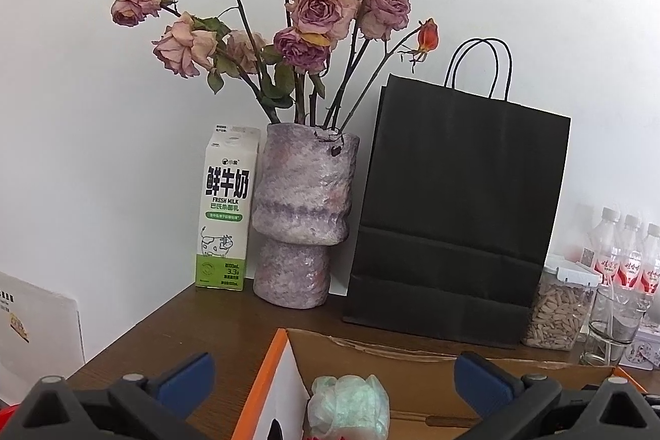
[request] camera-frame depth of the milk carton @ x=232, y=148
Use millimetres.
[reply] 481 millimetres
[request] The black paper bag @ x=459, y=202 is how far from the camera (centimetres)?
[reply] 45.2 centimetres
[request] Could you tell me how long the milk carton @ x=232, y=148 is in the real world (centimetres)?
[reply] 23.1 centimetres
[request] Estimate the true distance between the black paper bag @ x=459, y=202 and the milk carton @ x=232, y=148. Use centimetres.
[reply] 30.6 centimetres
